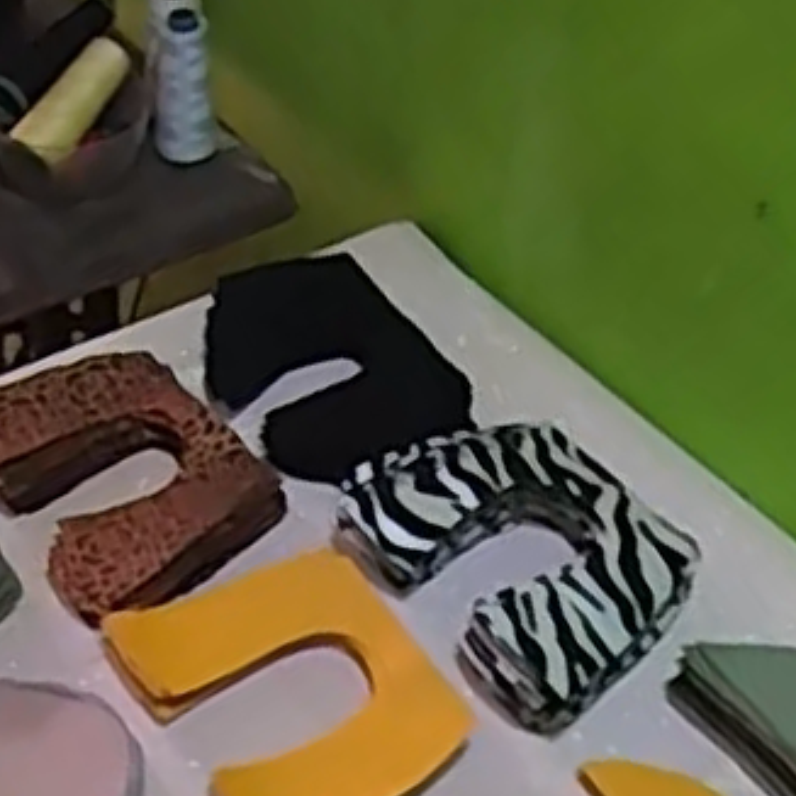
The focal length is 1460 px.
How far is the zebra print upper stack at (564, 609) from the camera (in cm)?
74.3
